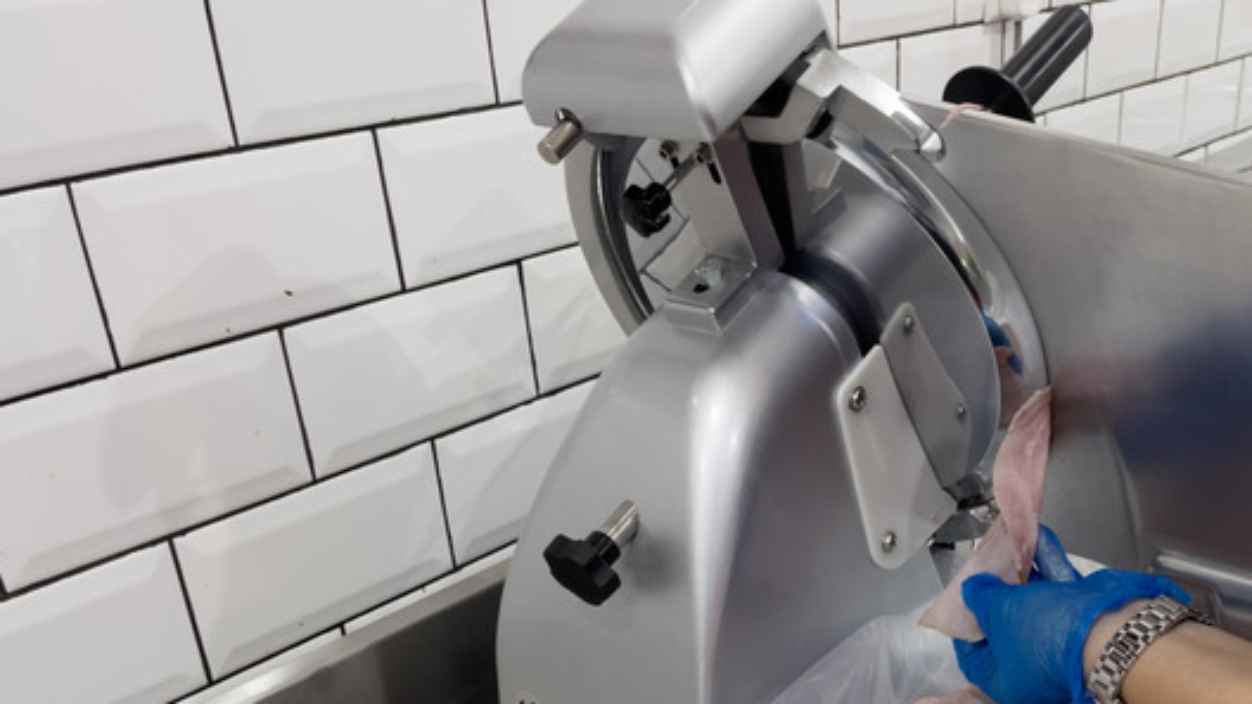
<question>Measure the silver wristwatch seen at (1132,650) to the blue latex glove seen at (1044,634), straight line. Give it in mm.</question>
<answer>44 millimetres</answer>
